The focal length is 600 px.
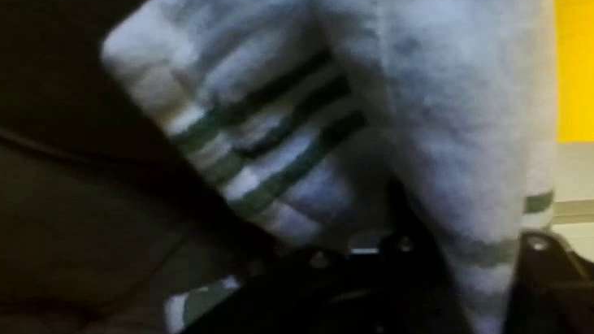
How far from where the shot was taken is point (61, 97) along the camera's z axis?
16.4 centimetres

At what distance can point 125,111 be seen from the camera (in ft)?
0.554

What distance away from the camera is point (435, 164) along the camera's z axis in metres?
0.113

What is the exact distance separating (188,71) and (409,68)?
4.9cm

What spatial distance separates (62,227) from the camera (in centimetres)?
21.1

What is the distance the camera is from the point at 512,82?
0.342ft

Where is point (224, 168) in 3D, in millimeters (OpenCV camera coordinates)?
(-17, 0, 143)

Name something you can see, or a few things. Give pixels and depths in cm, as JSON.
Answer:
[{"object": "white-and-green striped cloth towel", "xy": [437, 23], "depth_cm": 10.2}]

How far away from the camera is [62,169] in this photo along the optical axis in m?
0.198

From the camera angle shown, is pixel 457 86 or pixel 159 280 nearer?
pixel 457 86

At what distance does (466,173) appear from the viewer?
111 mm

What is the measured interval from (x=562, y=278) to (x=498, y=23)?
0.050 metres

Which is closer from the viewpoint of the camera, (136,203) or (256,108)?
(256,108)

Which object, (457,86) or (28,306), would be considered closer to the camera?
(457,86)

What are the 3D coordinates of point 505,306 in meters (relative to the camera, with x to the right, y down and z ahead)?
(0.045, 0.030, 0.128)

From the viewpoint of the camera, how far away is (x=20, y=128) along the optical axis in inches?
6.95

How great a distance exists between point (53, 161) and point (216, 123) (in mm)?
82
